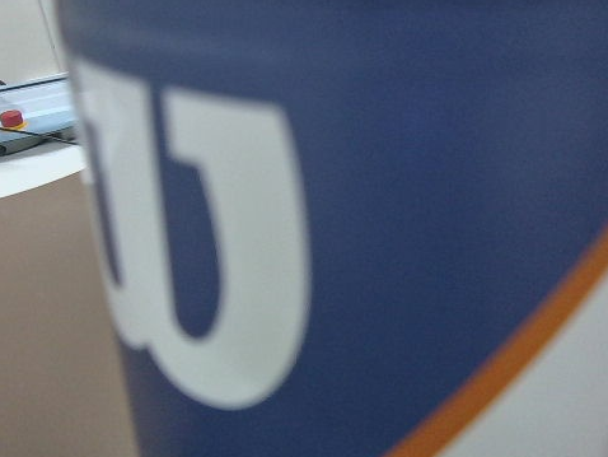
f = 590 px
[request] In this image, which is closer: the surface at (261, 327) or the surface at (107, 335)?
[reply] the surface at (261, 327)
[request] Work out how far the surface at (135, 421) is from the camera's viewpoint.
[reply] approx. 287 millimetres
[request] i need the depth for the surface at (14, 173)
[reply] approx. 739 millimetres
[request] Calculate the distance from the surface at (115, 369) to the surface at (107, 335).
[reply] approx. 30 millimetres
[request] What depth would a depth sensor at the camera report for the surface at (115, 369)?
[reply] approx. 318 millimetres
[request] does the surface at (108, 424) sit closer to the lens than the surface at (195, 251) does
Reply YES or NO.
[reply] NO
